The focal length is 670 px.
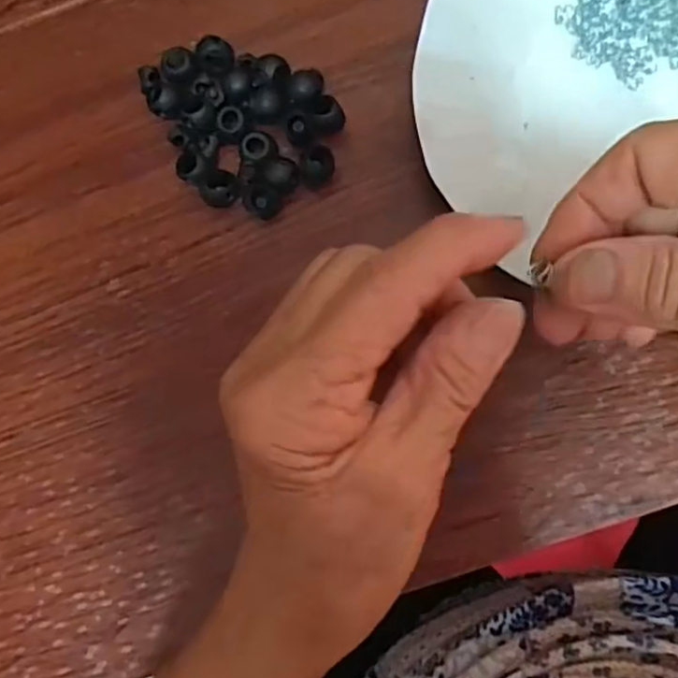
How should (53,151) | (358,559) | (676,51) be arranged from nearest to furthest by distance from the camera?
(358,559), (676,51), (53,151)

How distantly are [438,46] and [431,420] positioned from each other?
16.3cm

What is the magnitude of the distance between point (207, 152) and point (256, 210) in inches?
1.29

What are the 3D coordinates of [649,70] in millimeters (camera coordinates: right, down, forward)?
(126, -109, 263)

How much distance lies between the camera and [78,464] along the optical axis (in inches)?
11.11

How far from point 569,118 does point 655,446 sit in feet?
0.445

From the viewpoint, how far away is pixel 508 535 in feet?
0.866

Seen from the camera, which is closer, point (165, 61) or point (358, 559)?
point (358, 559)

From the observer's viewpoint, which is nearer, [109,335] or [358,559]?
[358,559]

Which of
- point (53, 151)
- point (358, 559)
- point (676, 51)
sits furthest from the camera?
point (53, 151)

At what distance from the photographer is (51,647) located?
27.5 cm

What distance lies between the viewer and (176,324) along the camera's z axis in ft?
0.927

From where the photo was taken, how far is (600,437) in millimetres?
266

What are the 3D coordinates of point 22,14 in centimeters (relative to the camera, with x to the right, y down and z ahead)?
(-14.5, -14.9, 30.2)

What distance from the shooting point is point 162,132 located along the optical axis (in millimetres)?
282

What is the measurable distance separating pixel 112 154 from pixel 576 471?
9.19 inches

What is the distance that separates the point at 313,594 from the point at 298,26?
9.32 inches

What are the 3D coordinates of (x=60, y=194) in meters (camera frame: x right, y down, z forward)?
(-0.122, -0.063, 0.292)

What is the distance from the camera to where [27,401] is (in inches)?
11.22

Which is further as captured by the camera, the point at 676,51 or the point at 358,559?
the point at 676,51

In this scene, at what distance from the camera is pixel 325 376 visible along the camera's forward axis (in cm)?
16.0

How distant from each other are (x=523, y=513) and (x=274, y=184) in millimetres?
164

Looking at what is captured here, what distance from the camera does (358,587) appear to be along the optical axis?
0.572 ft
